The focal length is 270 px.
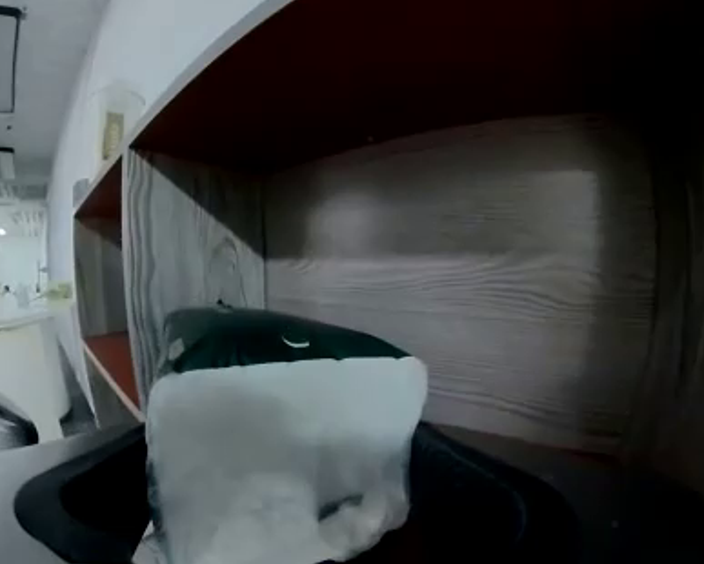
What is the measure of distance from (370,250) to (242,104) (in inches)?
5.08

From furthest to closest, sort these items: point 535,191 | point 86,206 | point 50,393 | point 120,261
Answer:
1. point 50,393
2. point 120,261
3. point 86,206
4. point 535,191

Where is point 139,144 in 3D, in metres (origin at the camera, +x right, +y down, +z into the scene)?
(-0.140, -0.096, 0.140)

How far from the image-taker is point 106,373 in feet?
0.703

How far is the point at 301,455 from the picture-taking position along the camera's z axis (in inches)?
3.19

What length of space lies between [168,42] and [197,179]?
0.372 metres

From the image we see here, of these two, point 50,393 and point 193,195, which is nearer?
point 193,195

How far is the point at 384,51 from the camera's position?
97 mm

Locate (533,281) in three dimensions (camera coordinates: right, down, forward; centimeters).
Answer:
(10.8, -0.1, 15.6)

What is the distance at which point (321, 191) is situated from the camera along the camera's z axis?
0.223 meters

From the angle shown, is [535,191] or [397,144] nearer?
[535,191]

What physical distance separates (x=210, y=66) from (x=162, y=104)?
0.149ft

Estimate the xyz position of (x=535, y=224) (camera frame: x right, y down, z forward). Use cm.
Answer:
(10.9, -3.3, 15.3)

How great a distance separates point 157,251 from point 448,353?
21.6 centimetres

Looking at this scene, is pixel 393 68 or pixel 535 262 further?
pixel 535 262

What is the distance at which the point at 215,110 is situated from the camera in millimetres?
125

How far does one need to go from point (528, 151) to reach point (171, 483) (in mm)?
232

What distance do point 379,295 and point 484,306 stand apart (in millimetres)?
72

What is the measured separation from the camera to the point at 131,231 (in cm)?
14.7

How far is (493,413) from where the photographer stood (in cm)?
16.9

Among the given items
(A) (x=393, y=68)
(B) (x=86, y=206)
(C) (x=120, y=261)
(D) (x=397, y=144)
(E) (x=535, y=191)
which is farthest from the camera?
(C) (x=120, y=261)

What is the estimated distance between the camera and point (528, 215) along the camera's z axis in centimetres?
15.4

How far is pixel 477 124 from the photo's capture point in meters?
0.162
